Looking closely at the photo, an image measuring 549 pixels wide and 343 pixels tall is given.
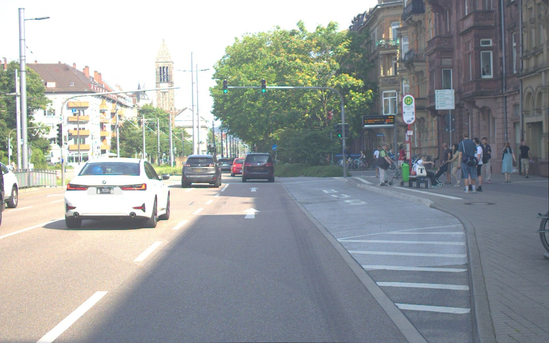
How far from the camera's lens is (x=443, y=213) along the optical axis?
22163 millimetres

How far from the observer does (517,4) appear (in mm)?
49508

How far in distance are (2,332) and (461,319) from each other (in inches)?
159

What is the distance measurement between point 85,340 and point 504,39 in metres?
46.7

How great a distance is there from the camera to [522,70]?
164 ft

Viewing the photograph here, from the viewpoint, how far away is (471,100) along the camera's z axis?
200 feet

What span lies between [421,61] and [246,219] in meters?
53.5

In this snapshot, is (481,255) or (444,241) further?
(444,241)

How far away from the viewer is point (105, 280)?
1174 centimetres

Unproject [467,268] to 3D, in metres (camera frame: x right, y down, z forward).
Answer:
(2.46, 1.26, 12.34)

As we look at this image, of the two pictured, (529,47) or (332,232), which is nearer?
(332,232)

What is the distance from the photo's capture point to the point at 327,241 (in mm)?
16674

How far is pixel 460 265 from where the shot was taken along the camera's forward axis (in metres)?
12.5

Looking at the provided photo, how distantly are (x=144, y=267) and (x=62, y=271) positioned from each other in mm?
1081

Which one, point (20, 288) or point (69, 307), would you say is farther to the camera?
point (20, 288)

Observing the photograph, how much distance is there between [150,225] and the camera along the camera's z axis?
19.4 m

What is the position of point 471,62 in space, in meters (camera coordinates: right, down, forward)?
(11.04, -5.84, 54.51)

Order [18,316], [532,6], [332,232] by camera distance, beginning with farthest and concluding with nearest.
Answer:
[532,6] → [332,232] → [18,316]

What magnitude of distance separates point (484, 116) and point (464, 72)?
484 cm

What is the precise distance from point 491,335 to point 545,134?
4144cm

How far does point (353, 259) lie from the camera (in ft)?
45.4

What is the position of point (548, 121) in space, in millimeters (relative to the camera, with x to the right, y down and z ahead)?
(13267, -2237, 47136)

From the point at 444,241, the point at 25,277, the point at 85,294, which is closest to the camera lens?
the point at 85,294
